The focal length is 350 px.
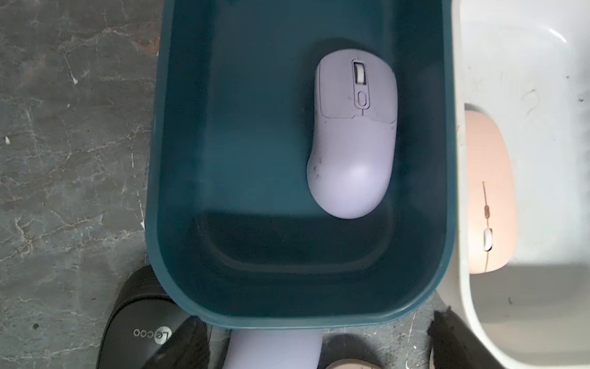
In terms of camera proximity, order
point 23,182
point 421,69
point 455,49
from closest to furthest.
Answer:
point 455,49
point 421,69
point 23,182

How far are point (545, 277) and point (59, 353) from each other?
0.339 metres

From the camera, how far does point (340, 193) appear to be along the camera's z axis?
0.749ft

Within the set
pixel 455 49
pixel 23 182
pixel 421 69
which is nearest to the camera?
pixel 455 49

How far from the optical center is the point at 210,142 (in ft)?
0.796

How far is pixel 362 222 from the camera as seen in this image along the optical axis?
24.9 cm

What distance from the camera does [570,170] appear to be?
0.869 feet

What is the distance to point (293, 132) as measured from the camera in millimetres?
248

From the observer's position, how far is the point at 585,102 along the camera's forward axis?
261 millimetres

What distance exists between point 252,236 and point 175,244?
0.189 ft

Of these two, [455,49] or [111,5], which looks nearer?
[455,49]

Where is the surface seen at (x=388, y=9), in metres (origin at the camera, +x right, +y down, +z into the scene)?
(0.073, -0.129, 0.254)

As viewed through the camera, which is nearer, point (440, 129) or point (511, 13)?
point (440, 129)

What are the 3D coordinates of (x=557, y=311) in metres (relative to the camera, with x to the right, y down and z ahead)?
(0.197, 0.088, 0.255)

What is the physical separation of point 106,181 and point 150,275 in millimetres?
68

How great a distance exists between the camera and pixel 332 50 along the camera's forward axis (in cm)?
25.2

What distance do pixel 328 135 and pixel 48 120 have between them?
0.186m

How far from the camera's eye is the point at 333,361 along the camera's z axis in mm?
250

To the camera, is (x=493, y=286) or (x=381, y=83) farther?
(x=493, y=286)

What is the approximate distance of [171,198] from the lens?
198 mm

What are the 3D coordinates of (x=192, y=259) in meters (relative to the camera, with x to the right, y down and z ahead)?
(-0.060, 0.041, 0.219)

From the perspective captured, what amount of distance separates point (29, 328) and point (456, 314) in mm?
265

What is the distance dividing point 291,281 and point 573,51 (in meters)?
0.286
